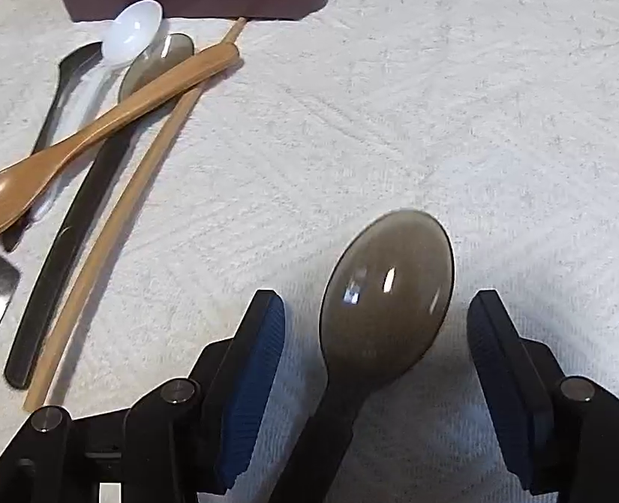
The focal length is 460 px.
How far does the camera sit from pixel (46,146)? Report lengths in millimeters. Roughly is fine. Roughly 186 millimetres
Find a smoky translucent spoon. Give the pixel, then the depth in millimeters. (387,287), 110 millimetres
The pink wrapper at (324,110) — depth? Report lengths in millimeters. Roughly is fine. No pink wrapper in view
In this picture, how far from the camera is pixel (548,330)? Report lengths in millimeters. Roughly is fine. Roughly 116 millimetres
